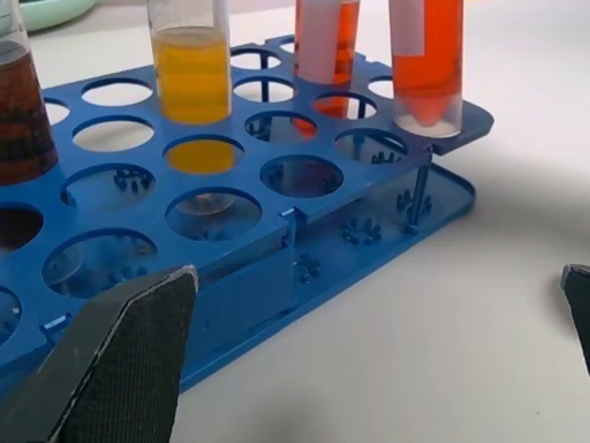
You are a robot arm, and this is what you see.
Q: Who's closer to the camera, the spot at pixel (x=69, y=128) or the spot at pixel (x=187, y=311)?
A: Looking at the spot at pixel (x=69, y=128) and the spot at pixel (x=187, y=311), the camera sits closer to the spot at pixel (x=187, y=311).
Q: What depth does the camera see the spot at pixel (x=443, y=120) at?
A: As far as I can tell, the spot at pixel (x=443, y=120) is 20.6 cm from the camera.
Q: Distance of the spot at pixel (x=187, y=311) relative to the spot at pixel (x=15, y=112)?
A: Taking depth into account, the spot at pixel (x=15, y=112) and the spot at pixel (x=187, y=311) are 10.3 cm apart.
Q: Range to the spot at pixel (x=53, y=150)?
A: The photo places the spot at pixel (x=53, y=150) at a depth of 18.0 cm.
